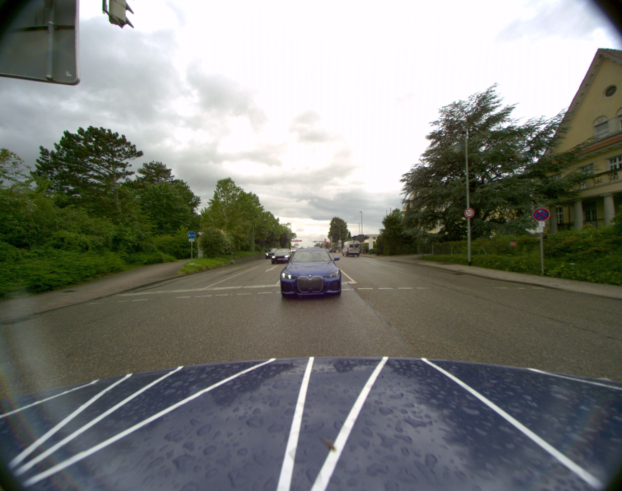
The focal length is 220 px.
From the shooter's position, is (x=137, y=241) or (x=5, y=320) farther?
(x=137, y=241)

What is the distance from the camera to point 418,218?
1993 cm

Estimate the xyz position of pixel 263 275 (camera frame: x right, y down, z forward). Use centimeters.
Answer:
(-287, 164, 1284)

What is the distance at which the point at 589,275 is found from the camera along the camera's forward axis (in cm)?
833

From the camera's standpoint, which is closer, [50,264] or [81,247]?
[50,264]

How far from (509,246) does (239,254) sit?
26834mm

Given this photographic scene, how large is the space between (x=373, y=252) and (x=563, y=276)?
96.9ft

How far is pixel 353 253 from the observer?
3345 centimetres

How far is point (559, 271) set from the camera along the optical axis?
918cm

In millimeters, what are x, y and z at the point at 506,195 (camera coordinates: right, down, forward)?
(13843, -3708, 15569)

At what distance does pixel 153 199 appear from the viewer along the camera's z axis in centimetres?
3965

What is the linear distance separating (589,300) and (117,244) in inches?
999

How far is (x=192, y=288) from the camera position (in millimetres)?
9725

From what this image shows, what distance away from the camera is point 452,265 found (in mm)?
15878

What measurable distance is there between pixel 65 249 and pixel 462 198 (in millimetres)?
25589

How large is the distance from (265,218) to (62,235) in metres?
30.6

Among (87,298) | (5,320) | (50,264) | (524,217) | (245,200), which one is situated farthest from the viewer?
(245,200)

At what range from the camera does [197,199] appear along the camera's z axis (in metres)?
62.3

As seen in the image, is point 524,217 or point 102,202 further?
point 102,202

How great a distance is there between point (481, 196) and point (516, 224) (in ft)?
9.43

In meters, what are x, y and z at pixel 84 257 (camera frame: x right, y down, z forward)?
(-12.45, 0.50, 11.94)

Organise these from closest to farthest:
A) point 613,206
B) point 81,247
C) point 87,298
point 87,298 < point 81,247 < point 613,206

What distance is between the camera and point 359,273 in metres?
12.6
